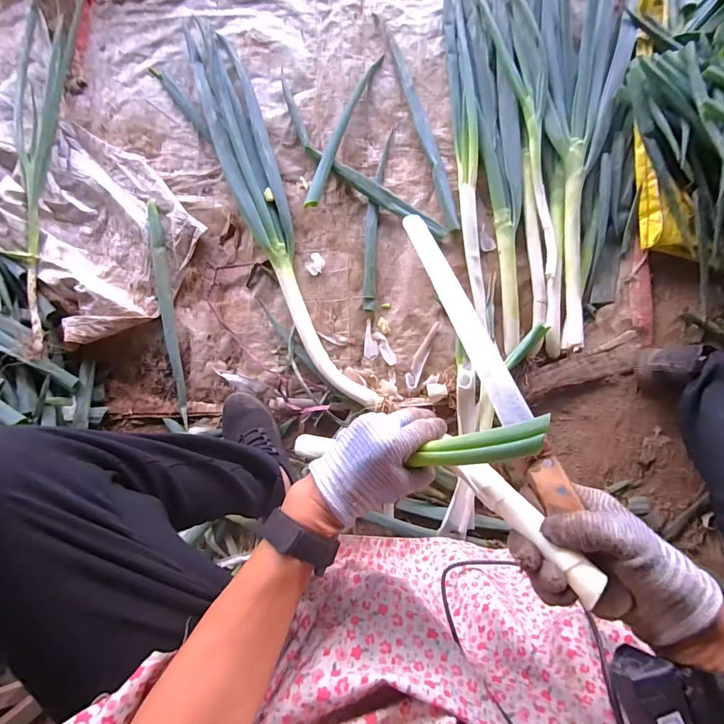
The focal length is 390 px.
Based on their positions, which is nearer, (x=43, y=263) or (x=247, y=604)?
(x=247, y=604)

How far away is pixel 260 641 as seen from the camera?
0.901 ft

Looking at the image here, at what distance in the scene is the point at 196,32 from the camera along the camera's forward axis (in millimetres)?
823

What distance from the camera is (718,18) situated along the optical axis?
71.9 centimetres

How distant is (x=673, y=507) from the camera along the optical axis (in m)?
0.658

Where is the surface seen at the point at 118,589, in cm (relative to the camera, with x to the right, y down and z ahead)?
(-18.0, 16.8, 28.8)

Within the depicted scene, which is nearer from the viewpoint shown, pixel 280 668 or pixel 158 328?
pixel 280 668

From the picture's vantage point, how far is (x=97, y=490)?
305 mm

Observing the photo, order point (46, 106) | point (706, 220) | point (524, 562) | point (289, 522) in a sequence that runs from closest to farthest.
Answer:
point (524, 562) < point (289, 522) < point (706, 220) < point (46, 106)

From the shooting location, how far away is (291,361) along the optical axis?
27.45 inches

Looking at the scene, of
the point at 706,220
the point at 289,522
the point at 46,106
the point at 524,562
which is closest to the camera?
the point at 524,562

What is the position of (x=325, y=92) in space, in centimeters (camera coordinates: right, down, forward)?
(-7.5, -55.8, 80.5)

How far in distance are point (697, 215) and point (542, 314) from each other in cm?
32.4

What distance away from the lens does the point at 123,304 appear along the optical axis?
743 millimetres

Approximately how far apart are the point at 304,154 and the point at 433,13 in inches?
16.12

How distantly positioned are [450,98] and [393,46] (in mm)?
173

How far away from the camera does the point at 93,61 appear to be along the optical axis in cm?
85.1

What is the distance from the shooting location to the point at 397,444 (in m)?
0.302

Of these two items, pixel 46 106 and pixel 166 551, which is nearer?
pixel 166 551

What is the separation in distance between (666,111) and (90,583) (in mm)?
1035

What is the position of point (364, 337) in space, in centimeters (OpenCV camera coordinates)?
(0.4, -4.5, 72.3)

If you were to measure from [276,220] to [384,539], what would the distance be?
58.7 centimetres

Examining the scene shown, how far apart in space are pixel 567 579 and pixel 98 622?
0.333 metres
